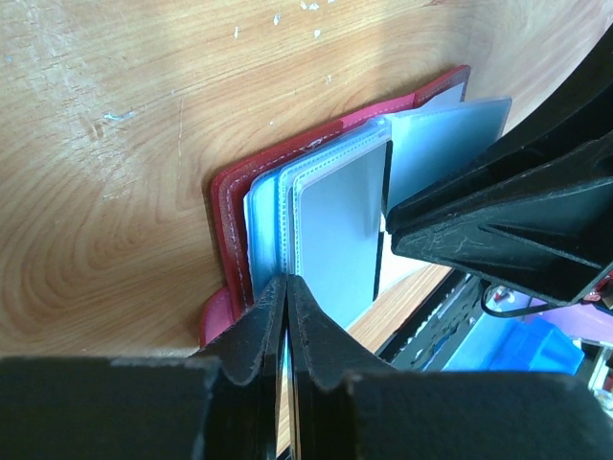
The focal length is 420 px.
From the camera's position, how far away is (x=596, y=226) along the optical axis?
0.17 metres

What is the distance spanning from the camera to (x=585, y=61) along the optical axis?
16.7cm

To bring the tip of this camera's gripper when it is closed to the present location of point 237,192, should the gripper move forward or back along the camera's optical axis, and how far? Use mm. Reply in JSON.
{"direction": "back", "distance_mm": 28}

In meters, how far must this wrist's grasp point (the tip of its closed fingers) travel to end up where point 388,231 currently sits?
0.06

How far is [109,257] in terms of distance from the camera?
0.333ft

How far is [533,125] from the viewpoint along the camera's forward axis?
0.567 feet

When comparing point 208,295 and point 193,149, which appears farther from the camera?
point 208,295

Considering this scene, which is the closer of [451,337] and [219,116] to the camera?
[219,116]

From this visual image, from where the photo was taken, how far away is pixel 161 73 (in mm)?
95

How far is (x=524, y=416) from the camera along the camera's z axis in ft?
0.10

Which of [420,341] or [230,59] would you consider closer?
[230,59]

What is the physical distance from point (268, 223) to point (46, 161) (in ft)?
0.21

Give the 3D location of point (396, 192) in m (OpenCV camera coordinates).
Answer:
(0.038, -0.016, 0.179)

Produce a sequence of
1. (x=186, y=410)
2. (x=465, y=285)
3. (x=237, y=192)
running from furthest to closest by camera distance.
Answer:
(x=465, y=285), (x=237, y=192), (x=186, y=410)

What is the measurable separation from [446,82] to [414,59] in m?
0.03

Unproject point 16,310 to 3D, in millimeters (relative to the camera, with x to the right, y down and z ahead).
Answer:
(-65, 18, 89)

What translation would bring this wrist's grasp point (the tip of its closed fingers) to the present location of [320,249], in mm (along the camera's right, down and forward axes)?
(13, -12, 6)

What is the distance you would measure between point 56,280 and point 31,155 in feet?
0.10

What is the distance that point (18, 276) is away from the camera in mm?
87

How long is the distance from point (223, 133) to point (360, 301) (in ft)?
0.37

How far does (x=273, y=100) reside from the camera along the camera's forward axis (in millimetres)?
125

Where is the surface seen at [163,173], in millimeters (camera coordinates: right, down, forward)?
(-37, -14, 105)

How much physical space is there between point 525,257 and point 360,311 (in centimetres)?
7.6

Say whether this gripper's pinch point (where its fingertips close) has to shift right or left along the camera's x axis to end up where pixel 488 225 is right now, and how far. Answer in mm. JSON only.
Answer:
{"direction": "right", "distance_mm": 81}

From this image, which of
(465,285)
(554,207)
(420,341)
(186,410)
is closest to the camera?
(186,410)

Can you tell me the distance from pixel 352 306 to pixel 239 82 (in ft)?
0.38

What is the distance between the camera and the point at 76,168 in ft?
0.29
